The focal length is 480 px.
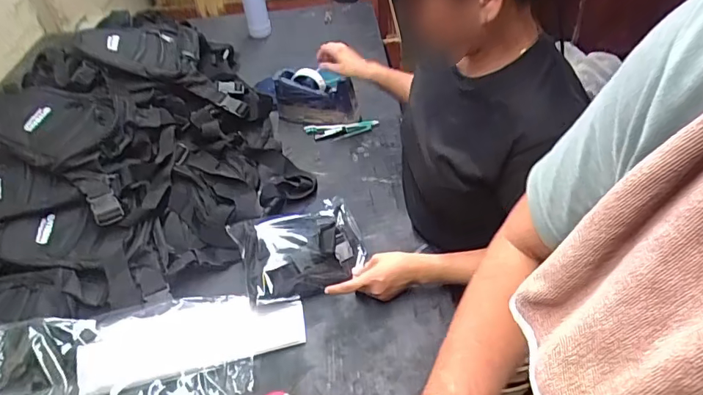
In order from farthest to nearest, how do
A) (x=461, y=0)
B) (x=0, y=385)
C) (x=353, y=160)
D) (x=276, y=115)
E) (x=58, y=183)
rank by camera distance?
(x=276, y=115) → (x=353, y=160) → (x=58, y=183) → (x=0, y=385) → (x=461, y=0)

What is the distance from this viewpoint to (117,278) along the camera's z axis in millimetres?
808

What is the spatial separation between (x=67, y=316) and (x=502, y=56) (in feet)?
2.501

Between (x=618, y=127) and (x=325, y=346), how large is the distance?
0.569 m

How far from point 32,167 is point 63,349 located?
0.370 meters

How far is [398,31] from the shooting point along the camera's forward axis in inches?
65.93

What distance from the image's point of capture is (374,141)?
1107 mm

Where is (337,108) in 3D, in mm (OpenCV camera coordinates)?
(-32, -212, 1138)

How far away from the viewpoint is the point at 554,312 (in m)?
0.275

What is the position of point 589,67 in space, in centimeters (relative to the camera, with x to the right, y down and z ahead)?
(80.3, -43.7, 161.7)

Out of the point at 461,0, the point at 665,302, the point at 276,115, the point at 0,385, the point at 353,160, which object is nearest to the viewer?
the point at 665,302

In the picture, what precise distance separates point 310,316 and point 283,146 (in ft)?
1.488

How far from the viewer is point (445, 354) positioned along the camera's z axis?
1.480 ft

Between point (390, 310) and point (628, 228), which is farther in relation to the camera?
point (390, 310)

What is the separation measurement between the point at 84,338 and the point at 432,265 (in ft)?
1.801

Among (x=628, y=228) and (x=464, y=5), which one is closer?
(x=628, y=228)

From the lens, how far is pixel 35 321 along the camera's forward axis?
732mm

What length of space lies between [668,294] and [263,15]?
5.039 feet

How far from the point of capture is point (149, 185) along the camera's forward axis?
937mm

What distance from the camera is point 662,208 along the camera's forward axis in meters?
0.219

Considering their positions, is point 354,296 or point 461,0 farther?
point 354,296

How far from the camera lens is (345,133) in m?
1.149

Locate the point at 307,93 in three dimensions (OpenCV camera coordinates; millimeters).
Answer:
(-107, -250, 1153)
